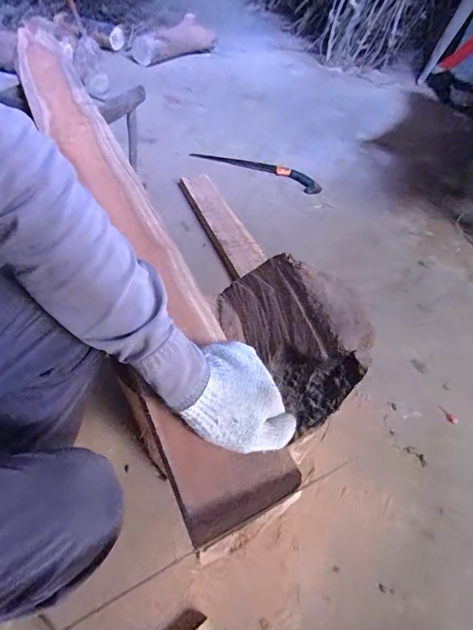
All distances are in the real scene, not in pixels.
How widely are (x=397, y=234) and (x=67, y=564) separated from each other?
132.7 centimetres

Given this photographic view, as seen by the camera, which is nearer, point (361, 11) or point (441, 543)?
point (441, 543)

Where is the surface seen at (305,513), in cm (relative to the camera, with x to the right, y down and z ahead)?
(12.9, 38.4, 76.6)

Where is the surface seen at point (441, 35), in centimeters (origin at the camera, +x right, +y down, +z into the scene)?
(103.2, -143.4, 186.1)

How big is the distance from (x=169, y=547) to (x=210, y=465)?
425 mm

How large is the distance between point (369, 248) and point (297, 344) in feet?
2.877

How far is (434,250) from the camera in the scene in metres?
1.314

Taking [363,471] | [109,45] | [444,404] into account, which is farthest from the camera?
[109,45]

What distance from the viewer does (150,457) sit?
0.742m

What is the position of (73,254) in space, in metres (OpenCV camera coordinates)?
(-0.133, -0.050, 0.280)

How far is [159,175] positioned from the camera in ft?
4.308

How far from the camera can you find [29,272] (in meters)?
0.291

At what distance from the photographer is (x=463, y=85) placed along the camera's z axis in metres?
1.937

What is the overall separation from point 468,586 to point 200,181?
4.097 ft

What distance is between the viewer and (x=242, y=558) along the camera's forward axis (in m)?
0.703

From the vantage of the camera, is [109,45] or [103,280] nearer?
[103,280]

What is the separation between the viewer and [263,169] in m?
1.395

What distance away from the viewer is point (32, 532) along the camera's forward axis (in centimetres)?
28.8

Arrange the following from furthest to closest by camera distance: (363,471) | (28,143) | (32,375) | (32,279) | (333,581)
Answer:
(363,471)
(333,581)
(32,375)
(32,279)
(28,143)

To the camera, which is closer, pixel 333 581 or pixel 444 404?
pixel 333 581

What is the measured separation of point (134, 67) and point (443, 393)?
2.114 meters

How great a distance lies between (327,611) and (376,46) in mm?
2615

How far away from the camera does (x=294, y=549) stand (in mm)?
730
